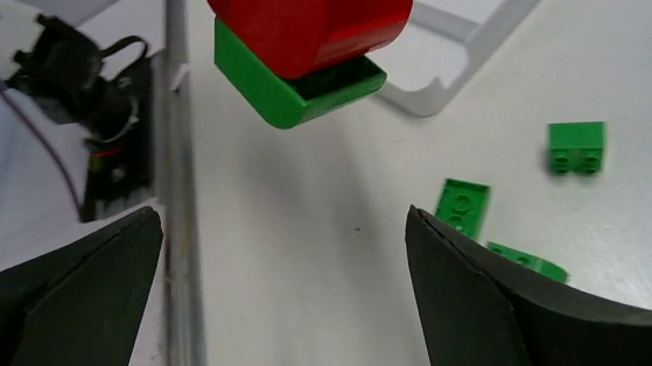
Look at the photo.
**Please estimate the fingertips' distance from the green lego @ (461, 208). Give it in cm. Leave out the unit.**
20.9

